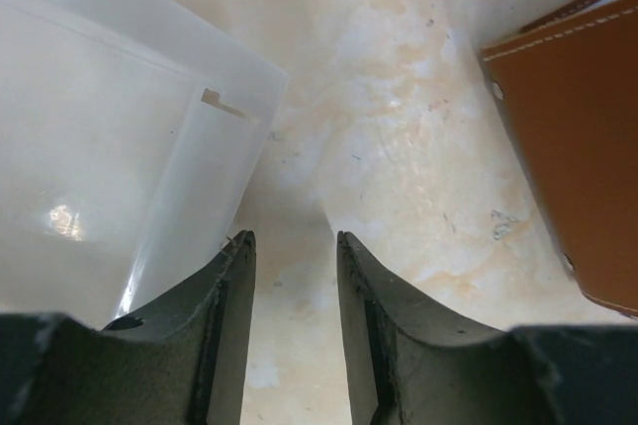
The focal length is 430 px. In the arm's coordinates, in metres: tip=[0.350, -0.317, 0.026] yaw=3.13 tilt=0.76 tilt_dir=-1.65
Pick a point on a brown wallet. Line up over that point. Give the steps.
Brown wallet: at (597, 71)
Where the gripper would land: (293, 237)
Gap right in the image ≈ 0.080 m
Gap up in the image ≈ 0.055 m
Image right, in the arm's axes = (cos(yaw), sin(yaw)) = (cos(3.13), sin(3.13)) = (-1.000, 0.012)
Image up, in the arm's axes = (-sin(yaw), cos(yaw)) = (-0.012, -1.000)
Move = gap right × image right + gap up × image up = 0.080 × (-1.000, 0.012) + 0.055 × (-0.012, -1.000) = (-0.081, -0.054) m
New position = tip + move = (0.350, -0.317) + (-0.081, -0.054) = (0.269, -0.371) m
Length of the move = √((-0.081)² + (-0.054)²) = 0.097 m
Already lined up (within 0.02 m)? 0.097 ≥ 0.02, so no
